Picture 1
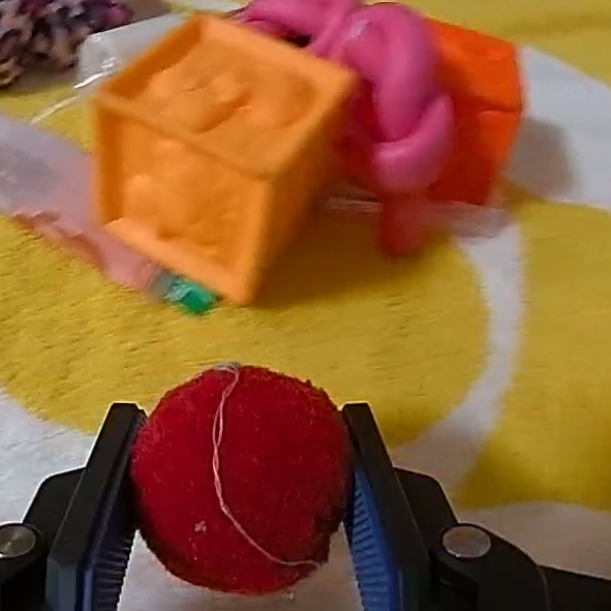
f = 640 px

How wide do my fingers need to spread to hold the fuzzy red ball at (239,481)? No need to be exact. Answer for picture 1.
0.04 m.

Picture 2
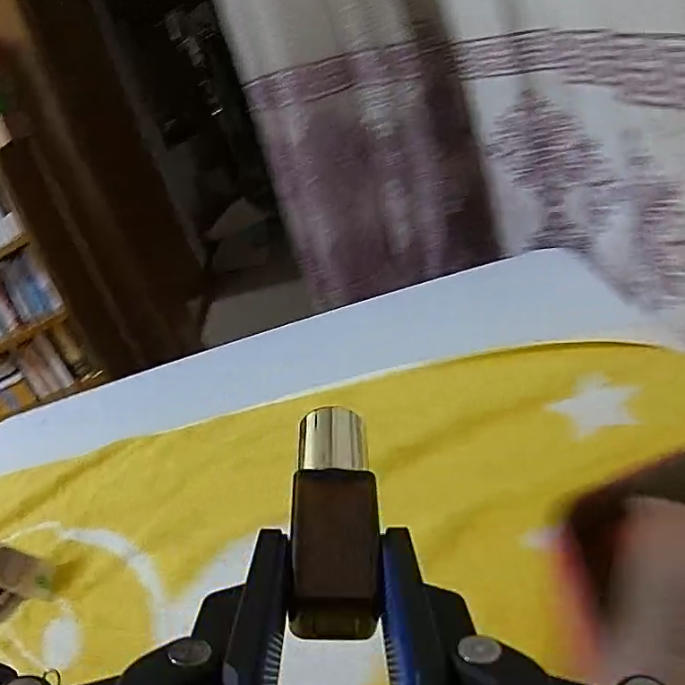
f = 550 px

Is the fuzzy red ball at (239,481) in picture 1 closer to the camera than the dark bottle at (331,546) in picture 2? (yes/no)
Yes.

